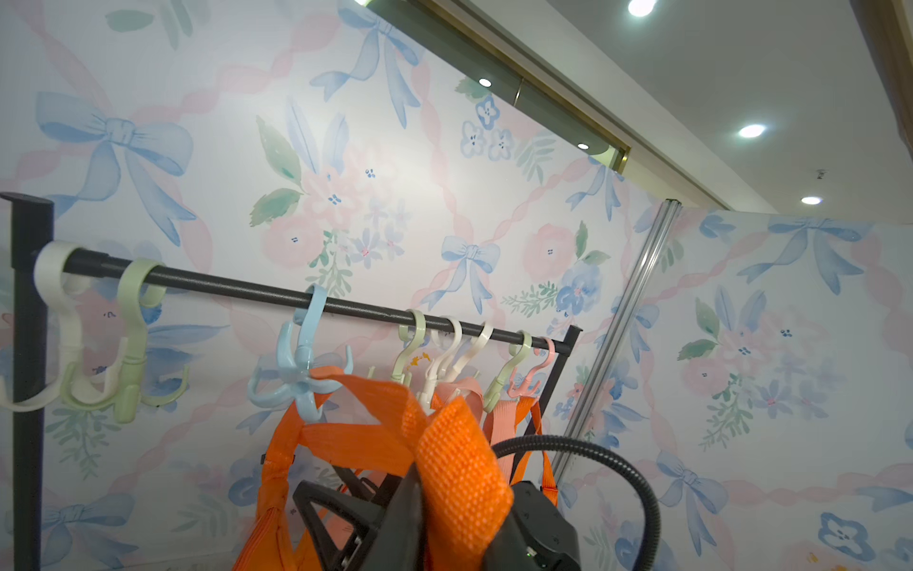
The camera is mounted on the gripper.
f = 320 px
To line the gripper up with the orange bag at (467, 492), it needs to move 0.4 centimetres to the right.
